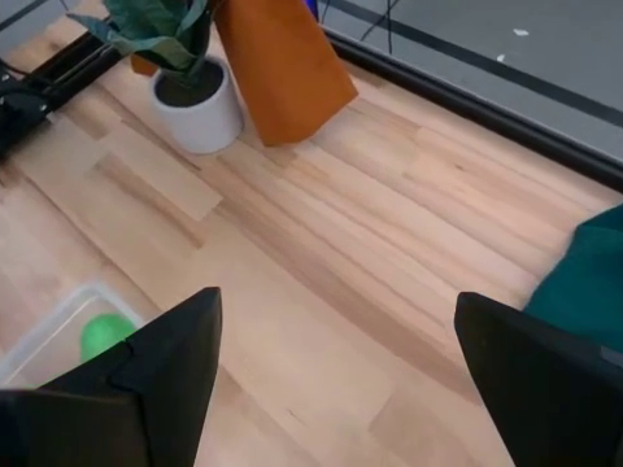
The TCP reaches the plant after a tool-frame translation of 5 inches to the left, 3 inches up and 13 inches forward.
